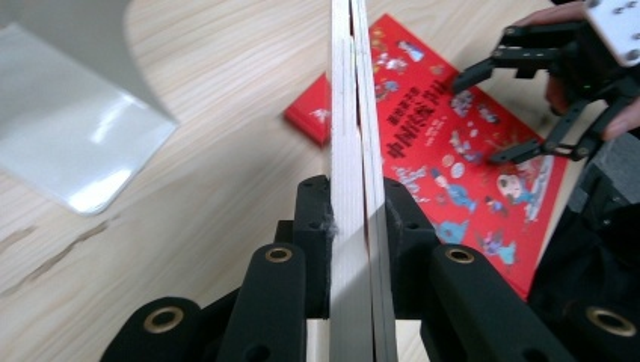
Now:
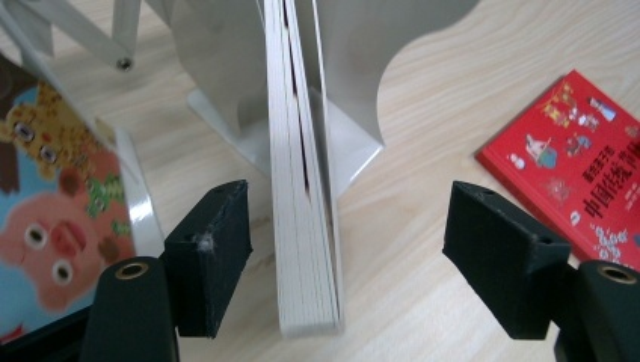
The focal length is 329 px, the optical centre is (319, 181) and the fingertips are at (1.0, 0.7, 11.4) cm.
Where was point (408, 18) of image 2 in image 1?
out of view
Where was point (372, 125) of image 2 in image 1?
[155, 103]
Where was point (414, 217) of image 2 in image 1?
[214, 192]
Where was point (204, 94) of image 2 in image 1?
out of view
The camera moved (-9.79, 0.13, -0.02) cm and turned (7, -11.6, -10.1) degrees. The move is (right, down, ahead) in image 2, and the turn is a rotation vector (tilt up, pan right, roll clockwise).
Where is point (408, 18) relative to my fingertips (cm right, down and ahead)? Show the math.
Same point in image 1: out of view, so can't triangulate
Depth ≈ 17.6 cm
Right of the camera = (x − centre x) × depth / focal length = (408 − 319) × 17.6 / 329 = 4.8 cm
Down from the camera = (y − centre y) × depth / focal length = (18 − 181) × 17.6 / 329 = -8.7 cm
From the fingertips = (right, down, depth) − fingertips = (4.8, -8.7, 17.6) − (1.0, 0.7, 11.4) = (3.8, -9.4, 6.2) cm
Between the fingers? no
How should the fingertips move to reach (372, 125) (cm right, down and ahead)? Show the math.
Same point in image 1: (155, 103)
Lens distortion: small
With the camera's turn undone = (155, 103) rotated by (-7, 11.6, 10.1) degrees = (245, 129)
Parallax in x = 245 − 372 = -127 px
Pixels from centre = 245 − 319 = -74 px
Depth = (focal length × move right − pixels from centre × move ahead) / parallax = (329 × (-9.79) − (-74) × (-0.02)) / (-127) = (-3220.91 − 1.48) / (-127) = -3222.39 / (-127) = 25.4 cm
Right of the camera = (x − centre x) × depth / focal length = (372 − 319) × 25.4 / 329 = 4.1 cm
Down from the camera = (y − centre y) × depth / focal length = (125 − 181) × 25.4 / 329 = -4.3 cm
From the fingertips = (right, down, depth) − fingertips = (4.1, -4.3, 25.4) − (1.0, 0.7, 11.4) = (3.1, -5.0, 14.0) cm
Between the fingers? no
